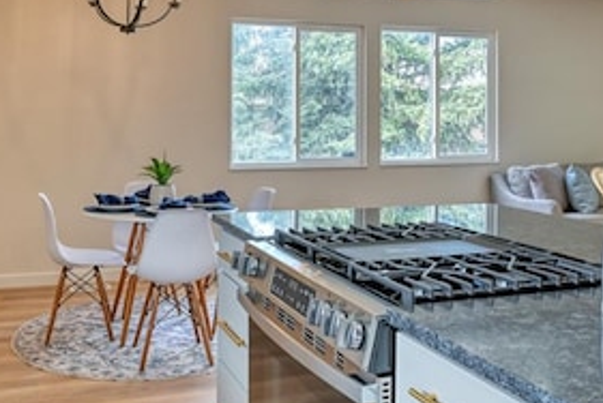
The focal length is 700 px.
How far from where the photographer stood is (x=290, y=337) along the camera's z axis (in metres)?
1.74

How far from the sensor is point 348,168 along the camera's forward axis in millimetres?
5985

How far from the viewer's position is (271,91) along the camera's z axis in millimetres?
5685

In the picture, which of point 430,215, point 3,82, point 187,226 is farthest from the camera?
point 3,82

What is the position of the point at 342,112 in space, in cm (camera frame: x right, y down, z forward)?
(34, -76, 595)

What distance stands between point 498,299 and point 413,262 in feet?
1.01

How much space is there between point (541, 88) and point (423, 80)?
1252mm

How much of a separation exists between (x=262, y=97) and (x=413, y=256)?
3896 millimetres

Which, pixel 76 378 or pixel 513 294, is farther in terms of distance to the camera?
pixel 76 378

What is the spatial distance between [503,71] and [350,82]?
155 centimetres

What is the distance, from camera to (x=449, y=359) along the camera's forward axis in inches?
50.6

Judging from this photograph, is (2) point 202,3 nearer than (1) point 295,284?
No

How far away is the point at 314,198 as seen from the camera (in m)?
5.91

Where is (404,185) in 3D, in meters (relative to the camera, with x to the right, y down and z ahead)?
(0.88, -0.16, 6.22)

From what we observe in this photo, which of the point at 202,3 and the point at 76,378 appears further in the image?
the point at 202,3

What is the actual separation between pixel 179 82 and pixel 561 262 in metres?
3.93

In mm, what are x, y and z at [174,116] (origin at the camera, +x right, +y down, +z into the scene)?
(-981, -657, 5332)

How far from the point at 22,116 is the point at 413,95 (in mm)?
3287

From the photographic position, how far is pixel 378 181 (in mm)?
6116

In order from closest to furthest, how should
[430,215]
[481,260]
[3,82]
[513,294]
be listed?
[513,294] < [481,260] < [430,215] < [3,82]

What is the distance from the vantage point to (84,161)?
202 inches

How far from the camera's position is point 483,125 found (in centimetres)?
658

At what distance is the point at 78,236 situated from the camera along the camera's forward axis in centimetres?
522
